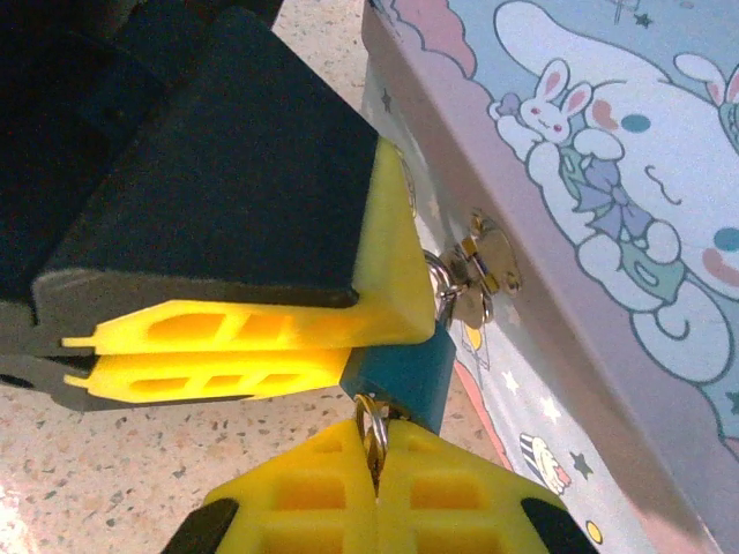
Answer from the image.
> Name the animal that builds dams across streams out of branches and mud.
The beaver
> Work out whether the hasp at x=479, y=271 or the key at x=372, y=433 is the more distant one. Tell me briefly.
I'd go with the hasp.
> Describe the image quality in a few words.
Somewhat grainy, with slightly soft detail
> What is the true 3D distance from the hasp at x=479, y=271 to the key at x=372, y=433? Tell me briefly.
Close to 4.8 centimeters.
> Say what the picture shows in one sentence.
Robot grippers are working at a padlock on the metal latch of a box decorated with cartoon characters, on a speckled surface.
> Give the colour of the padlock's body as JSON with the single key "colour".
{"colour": "teal"}
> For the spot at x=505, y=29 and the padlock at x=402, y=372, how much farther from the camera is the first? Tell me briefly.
It's 2.8 centimeters farther away.
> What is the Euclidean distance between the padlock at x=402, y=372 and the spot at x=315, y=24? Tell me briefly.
Around 19.7 centimeters, point to point.
